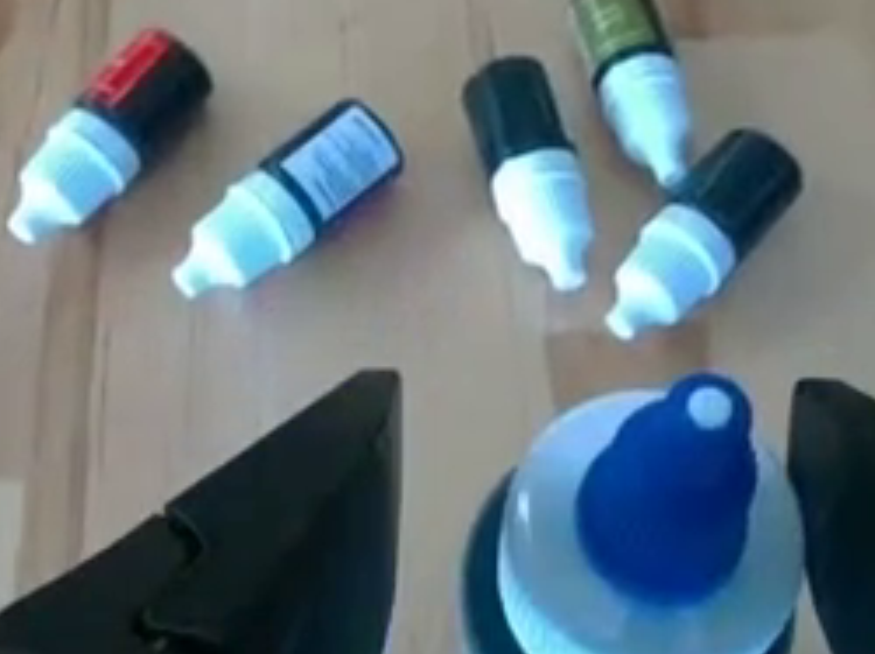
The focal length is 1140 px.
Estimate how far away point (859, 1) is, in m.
0.266
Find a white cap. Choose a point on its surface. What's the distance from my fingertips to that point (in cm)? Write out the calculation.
Where the fingertips would meet: at (617, 434), depth ≈ 11.0 cm
White cap: at (680, 264), depth ≈ 21.0 cm
Ahead = object depth − fingertip depth = 21.0 − 11.0 = 10.0 cm
Right of the fingertips ≈ 2.1 cm
Down from the fingertips ≈ -1.4 cm
Straight-line distance = √(ahead² + right² + down²) = √(10.0² + 2.1² + (-1.4)²) = 10.3 cm
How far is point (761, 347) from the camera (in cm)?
21.7
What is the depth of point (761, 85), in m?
0.252
